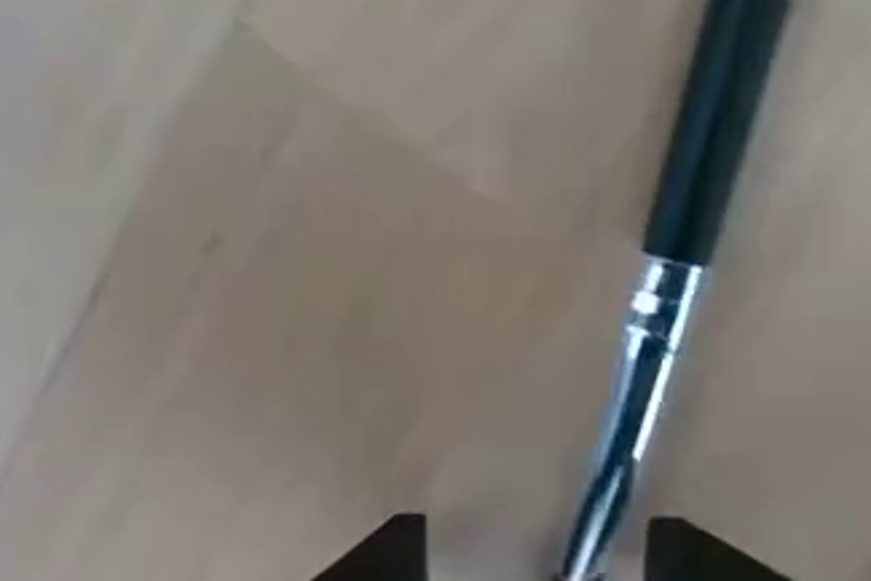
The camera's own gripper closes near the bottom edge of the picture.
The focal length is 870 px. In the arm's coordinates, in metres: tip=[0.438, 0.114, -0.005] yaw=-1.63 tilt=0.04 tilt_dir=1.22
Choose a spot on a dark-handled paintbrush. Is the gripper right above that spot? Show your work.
Dark-handled paintbrush: at (687, 215)
Where the gripper would land: (547, 539)
Gap right in the picture ≈ 0.014 m
Gap up in the picture ≈ 0.042 m
Picture right, in the arm's axes = (cos(yaw), sin(yaw)) = (cos(-1.63), sin(-1.63)) = (-0.059, -0.998)
Picture up, in the arm's axes = (-sin(yaw), cos(yaw)) = (0.998, -0.059)
Move = gap right · picture right + gap up · picture up = 0.014 · (-0.059, -0.998) + 0.042 · (0.998, -0.059) = (0.041, -0.016) m
Goal = tip + move = (0.438, 0.114) + (0.041, -0.016) = (0.479, 0.098) m
Length of the move = √(0.041² + (-0.016)²) = 0.044 m
Lined up (within 0.02 m)? 0.044 ≥ 0.02, so no
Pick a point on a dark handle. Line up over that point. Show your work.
Dark handle: at (746, 38)
Where the gripper would land: (547, 539)
Gap right in the picture ≈ 0.017 m
Gap up in the picture ≈ 0.060 m
Picture right, in the arm's axes = (cos(yaw), sin(yaw)) = (cos(-1.63), sin(-1.63)) = (-0.059, -0.998)
Picture up, in the arm's axes = (-sin(yaw), cos(yaw)) = (0.998, -0.059)
Move = gap right · picture right + gap up · picture up = 0.017 · (-0.059, -0.998) + 0.060 · (0.998, -0.059) = (0.059, -0.021) m
Goal = tip + move = (0.438, 0.114) + (0.059, -0.021) = (0.497, 0.093) m
Length of the move = √(0.059² + (-0.021)²) = 0.063 m
Already lined up (within 0.02 m)? 0.063 ≥ 0.02, so no
